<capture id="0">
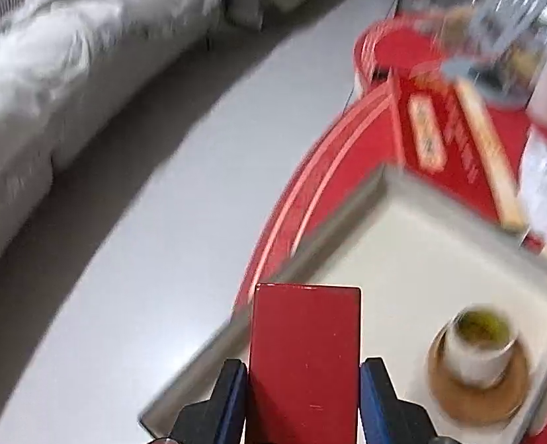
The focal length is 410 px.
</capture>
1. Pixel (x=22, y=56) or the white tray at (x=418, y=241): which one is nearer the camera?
the white tray at (x=418, y=241)
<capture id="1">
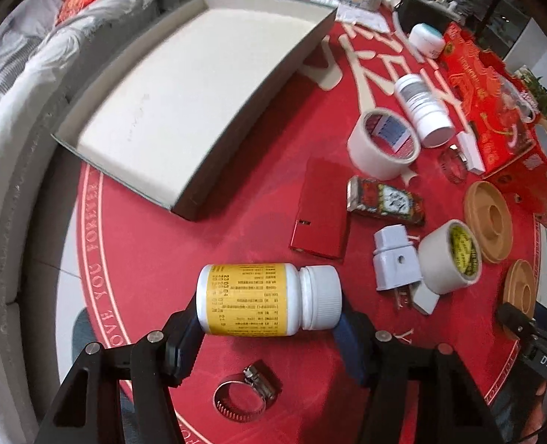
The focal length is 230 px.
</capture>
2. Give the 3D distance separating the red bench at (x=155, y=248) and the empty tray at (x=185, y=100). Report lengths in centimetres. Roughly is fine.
13 cm
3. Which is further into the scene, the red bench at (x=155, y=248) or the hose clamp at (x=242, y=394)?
the red bench
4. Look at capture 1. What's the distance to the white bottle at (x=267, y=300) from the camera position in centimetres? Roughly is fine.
8 cm
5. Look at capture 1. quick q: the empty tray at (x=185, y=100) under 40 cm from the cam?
yes
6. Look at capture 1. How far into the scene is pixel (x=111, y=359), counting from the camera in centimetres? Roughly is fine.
6 cm
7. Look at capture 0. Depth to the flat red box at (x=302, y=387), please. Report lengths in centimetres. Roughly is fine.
10 cm
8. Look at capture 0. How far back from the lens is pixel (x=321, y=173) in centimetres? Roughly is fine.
41 cm
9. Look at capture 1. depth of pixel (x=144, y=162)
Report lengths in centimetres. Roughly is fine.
16 cm
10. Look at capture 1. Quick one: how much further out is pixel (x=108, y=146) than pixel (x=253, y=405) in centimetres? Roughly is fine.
5 cm
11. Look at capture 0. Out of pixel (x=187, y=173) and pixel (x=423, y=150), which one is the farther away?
pixel (x=187, y=173)
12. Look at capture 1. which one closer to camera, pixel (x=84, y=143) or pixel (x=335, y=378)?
pixel (x=335, y=378)
